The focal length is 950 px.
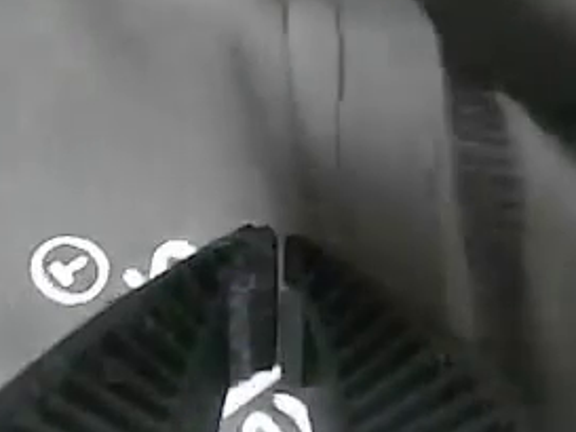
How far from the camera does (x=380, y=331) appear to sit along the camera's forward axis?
0.364ft

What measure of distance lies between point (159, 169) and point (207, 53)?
0.02 m

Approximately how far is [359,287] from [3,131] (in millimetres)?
69

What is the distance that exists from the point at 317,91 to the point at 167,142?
1.00 inches

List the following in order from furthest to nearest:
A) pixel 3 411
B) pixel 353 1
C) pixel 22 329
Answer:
1. pixel 22 329
2. pixel 353 1
3. pixel 3 411

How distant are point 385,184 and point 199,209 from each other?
0.099 ft

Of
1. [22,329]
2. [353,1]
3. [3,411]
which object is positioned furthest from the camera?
[22,329]

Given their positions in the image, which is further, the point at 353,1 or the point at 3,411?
the point at 353,1

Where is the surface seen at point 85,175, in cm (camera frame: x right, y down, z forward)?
(-3.3, -0.7, 15.6)

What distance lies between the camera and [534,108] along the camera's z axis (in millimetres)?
148

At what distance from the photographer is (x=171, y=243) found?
0.16m

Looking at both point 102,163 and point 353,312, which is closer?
point 353,312

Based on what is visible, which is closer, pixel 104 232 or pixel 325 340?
pixel 325 340

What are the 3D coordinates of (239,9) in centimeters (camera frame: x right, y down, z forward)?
(-0.7, -3.1, 14.2)

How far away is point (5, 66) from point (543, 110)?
8.5 cm

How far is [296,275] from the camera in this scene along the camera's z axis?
123 millimetres

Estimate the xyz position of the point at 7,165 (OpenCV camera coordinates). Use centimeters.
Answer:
(-4.5, -0.8, 15.7)

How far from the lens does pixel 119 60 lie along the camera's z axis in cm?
14.8

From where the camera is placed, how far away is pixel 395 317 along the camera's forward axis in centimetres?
11.3

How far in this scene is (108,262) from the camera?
6.32 inches

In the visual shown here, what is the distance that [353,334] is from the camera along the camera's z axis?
0.11 m

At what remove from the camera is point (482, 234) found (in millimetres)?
147
